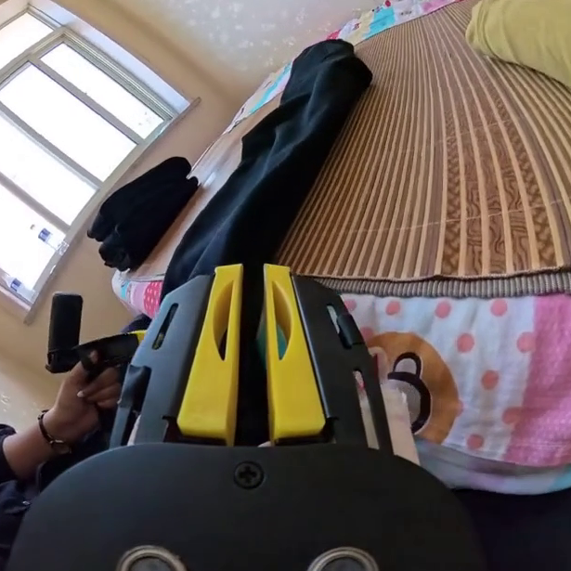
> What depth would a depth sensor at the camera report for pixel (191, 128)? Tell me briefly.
About 1.65 metres from the camera.
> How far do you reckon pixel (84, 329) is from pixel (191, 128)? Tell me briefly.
approx 1.63 metres
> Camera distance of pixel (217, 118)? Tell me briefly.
Depth: 1.76 metres.
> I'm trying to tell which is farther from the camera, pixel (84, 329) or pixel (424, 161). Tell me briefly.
I'd go with pixel (84, 329).
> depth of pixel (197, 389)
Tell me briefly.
0.07 metres or so.
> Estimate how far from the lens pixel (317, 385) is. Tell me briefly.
It's 0.07 metres away.
